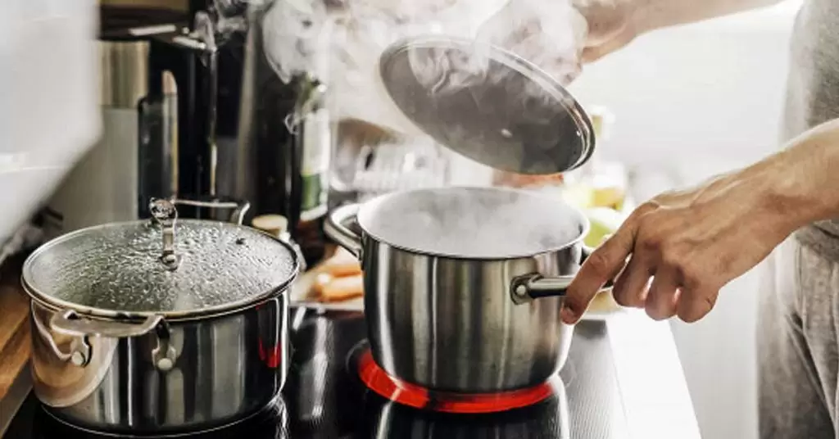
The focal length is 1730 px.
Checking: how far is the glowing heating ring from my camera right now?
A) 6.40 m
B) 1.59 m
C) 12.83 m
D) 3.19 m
B) 1.59 m

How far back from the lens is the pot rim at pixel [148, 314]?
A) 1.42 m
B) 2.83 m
A) 1.42 m

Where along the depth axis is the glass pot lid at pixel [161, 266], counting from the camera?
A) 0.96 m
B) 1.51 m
B) 1.51 m

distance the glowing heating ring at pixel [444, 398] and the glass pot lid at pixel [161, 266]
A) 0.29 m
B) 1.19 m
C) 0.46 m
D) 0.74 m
A) 0.29 m

